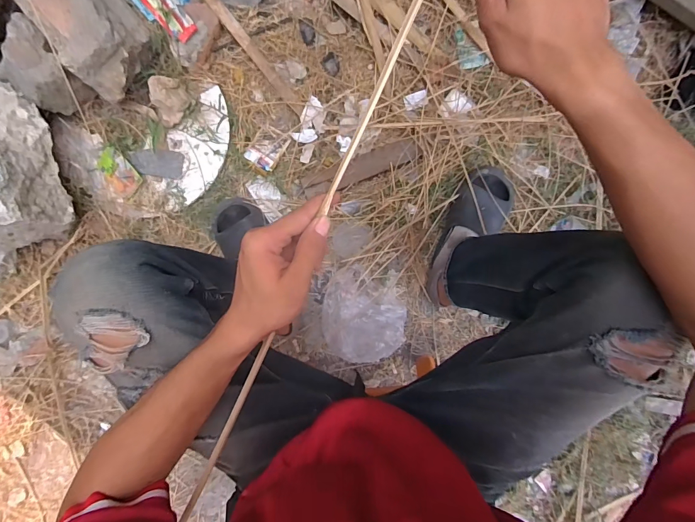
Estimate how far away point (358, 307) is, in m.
0.80
